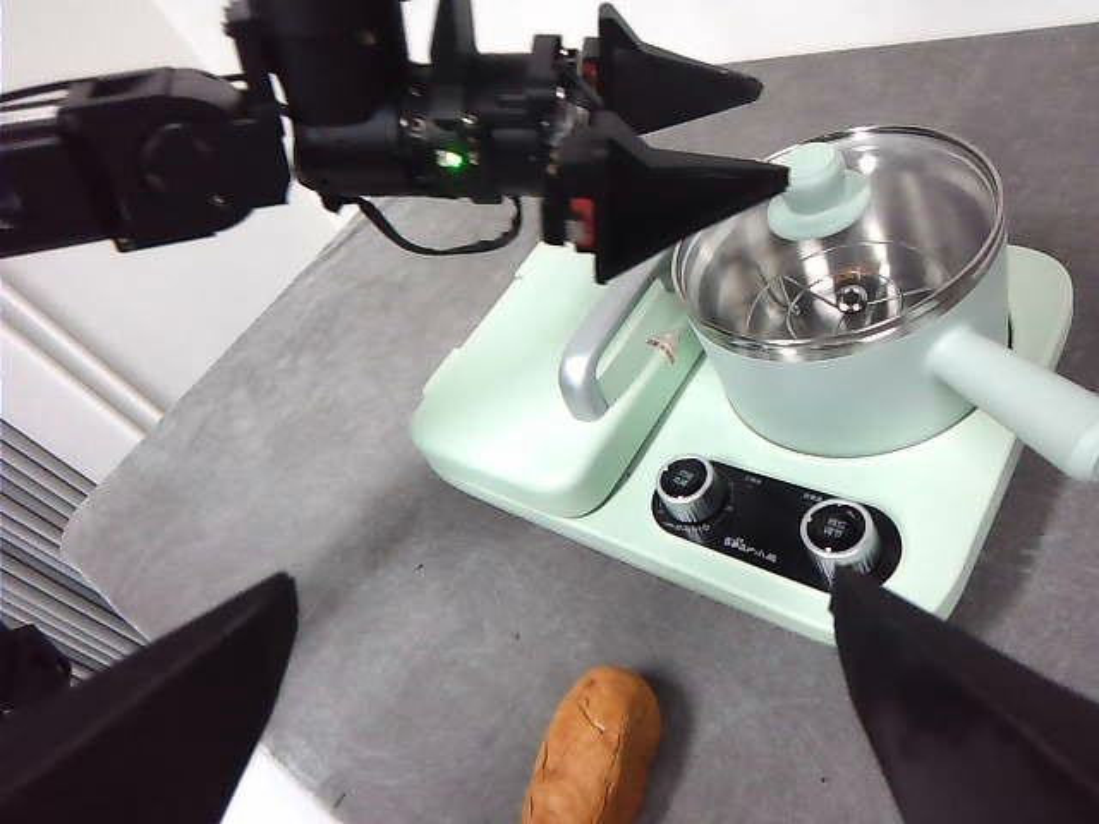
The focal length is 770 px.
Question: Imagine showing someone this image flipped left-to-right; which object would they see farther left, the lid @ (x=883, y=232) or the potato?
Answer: the lid

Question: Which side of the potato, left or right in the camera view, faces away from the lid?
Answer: left

